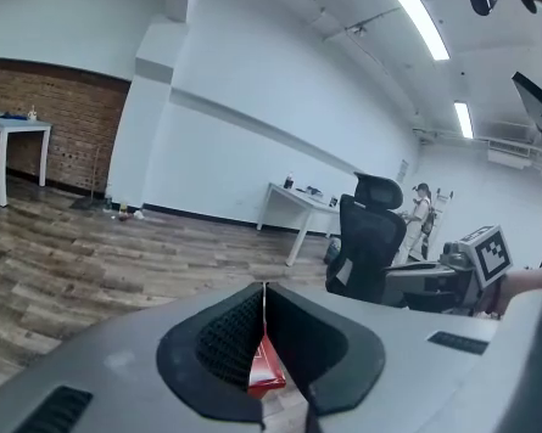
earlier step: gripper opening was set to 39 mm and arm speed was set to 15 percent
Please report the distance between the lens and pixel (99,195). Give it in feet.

It's roughly 5.4 ft from the lens.

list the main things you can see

gripper fingers, red object, office chair, white tables, person, black and white marker, ceiling lights

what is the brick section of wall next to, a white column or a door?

the brick section is next to a white column.

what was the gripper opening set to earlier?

the gripper opening was set to 39 mm.

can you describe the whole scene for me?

it's a wide view of a big room with white walls, a brick section on the left and a wood-look floor. there are white tables, a black office chair and a person standing in the background, with long lights on the ceiling. the dark gripper fingers are up close at the bottom, with something red showing between them.

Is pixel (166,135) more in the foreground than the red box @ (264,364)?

no

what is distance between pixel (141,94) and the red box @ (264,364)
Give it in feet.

It's about 7.4 ft.

